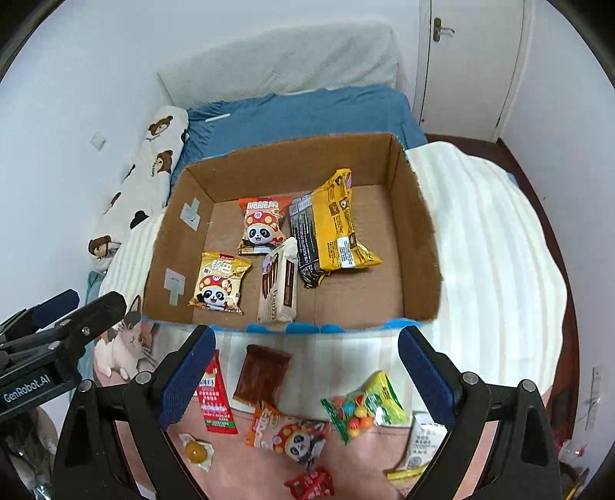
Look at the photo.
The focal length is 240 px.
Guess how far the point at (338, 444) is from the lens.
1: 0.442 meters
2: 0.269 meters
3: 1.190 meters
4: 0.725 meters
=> 2
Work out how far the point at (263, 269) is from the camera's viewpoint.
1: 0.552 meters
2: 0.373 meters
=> 2
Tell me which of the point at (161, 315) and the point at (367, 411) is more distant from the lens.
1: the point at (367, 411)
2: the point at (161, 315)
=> 2
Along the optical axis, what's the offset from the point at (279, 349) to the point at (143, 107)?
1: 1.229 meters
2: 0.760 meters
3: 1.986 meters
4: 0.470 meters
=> 2
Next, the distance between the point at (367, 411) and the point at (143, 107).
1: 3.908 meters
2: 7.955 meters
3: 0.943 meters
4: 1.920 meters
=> 4
